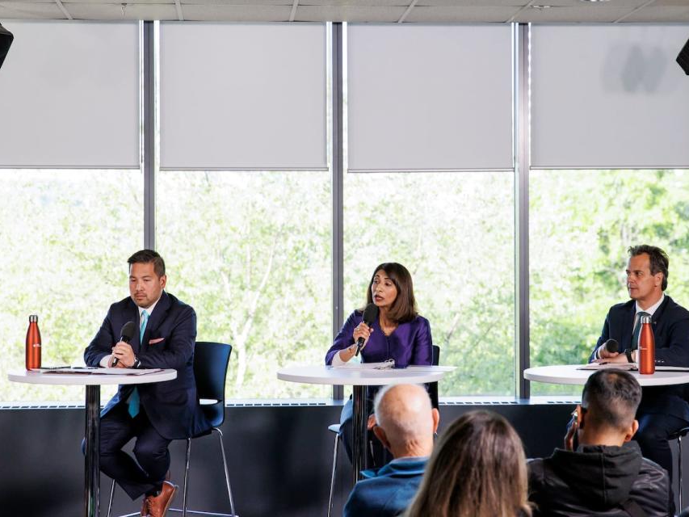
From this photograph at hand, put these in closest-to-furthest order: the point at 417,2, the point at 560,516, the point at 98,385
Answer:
the point at 560,516, the point at 98,385, the point at 417,2

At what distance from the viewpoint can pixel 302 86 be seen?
10.9 metres

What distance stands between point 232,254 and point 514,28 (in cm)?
237

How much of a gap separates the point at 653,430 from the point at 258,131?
11.8 feet

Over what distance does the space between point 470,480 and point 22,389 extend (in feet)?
25.9

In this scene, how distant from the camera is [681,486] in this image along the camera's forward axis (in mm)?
9017

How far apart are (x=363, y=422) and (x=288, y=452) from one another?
2.70 metres

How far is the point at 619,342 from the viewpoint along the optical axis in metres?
9.08

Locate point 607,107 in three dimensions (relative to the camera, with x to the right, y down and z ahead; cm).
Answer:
(171, -98, 1101)

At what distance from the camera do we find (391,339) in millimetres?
9015

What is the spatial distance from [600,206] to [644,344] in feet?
11.1

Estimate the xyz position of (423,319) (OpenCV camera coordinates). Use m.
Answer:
(0.43, 0.33, 9.13)

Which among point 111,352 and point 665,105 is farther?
point 665,105

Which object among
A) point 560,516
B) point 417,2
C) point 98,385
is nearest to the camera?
point 560,516

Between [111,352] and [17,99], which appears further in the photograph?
[17,99]

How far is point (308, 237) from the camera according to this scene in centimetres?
1084

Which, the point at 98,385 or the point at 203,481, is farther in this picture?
the point at 203,481

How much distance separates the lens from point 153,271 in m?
8.89

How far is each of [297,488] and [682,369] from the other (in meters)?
3.24

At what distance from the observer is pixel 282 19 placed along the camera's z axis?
10.7m

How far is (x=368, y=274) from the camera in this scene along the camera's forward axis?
429 inches

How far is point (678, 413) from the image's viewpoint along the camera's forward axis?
27.8ft

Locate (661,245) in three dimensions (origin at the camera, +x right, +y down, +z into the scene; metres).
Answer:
(2.08, -0.08, 11.08)
